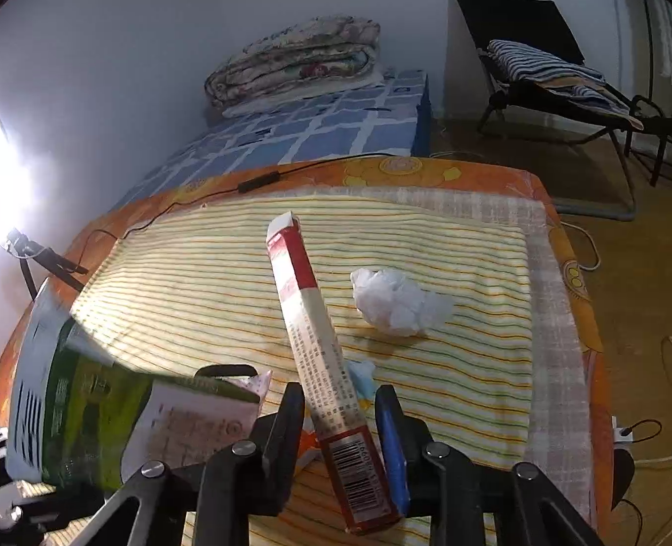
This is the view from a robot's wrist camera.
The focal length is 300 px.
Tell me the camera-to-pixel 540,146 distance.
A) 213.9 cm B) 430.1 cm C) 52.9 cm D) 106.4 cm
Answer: D
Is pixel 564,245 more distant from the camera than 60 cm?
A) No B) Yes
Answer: A
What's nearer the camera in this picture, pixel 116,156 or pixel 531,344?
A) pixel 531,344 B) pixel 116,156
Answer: A
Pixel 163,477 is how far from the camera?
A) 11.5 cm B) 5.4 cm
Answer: B
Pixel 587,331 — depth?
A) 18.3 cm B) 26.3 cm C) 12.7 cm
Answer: A
